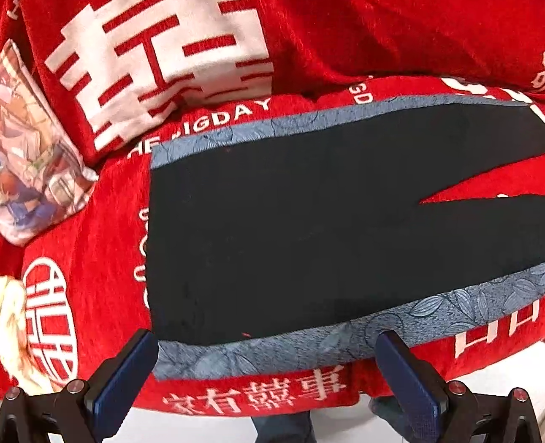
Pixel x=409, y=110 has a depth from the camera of 14 inches.
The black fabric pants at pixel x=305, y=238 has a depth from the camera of 12 inches.
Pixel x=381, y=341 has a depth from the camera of 4 inches.
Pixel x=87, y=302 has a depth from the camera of 13 inches.
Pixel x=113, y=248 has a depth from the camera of 14 inches.
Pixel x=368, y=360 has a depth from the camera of 11 inches.
